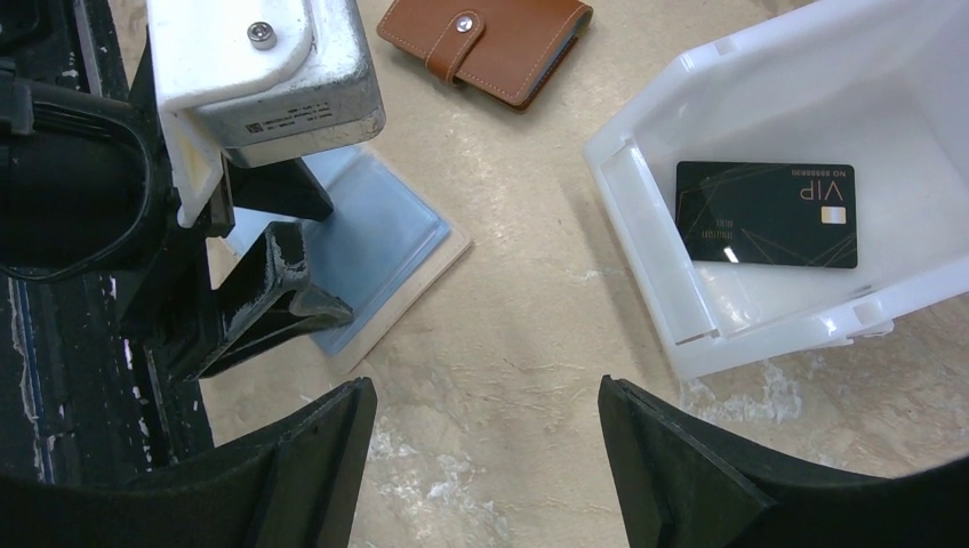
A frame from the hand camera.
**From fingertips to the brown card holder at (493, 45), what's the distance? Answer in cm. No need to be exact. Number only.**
20

